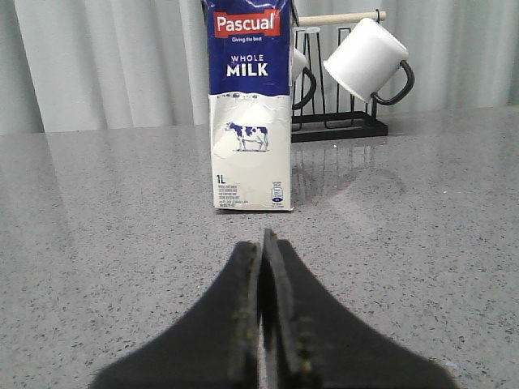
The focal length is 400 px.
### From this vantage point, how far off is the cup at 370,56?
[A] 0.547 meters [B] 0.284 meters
[A]

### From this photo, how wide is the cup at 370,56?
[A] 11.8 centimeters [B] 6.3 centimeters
[A]

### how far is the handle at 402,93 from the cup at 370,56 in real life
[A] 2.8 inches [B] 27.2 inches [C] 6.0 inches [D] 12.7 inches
[A]

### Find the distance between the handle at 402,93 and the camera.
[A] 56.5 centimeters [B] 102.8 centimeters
[A]

